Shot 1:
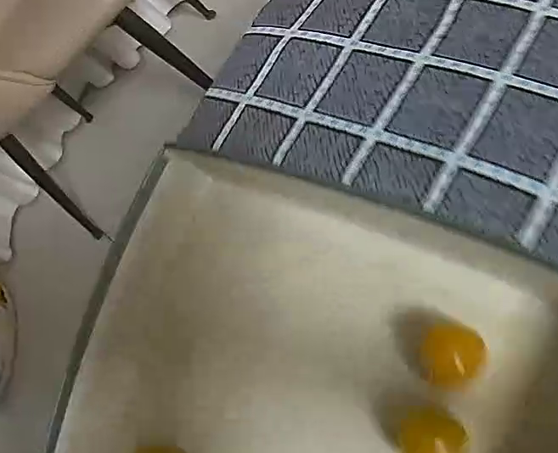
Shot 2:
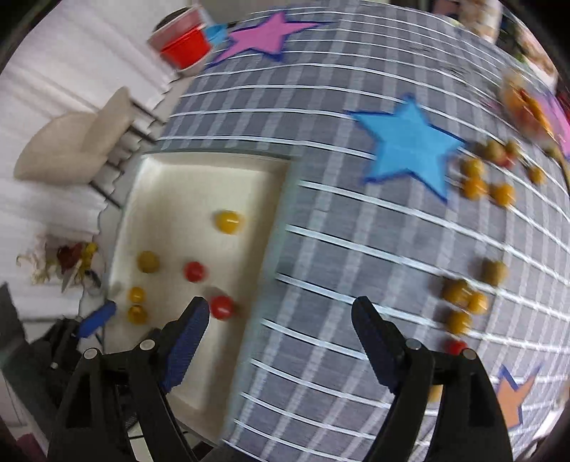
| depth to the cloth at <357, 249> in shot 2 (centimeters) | 17.1 |
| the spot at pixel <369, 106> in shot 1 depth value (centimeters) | 22.3 |
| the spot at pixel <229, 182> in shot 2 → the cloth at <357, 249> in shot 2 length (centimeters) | 13.9 |
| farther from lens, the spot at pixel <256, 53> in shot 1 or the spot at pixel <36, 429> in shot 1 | spot at pixel <36, 429> in shot 1 |
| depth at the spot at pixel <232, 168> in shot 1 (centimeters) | 21.4 |
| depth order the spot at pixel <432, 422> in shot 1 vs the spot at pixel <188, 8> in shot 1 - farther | spot at pixel <188, 8> in shot 1 |
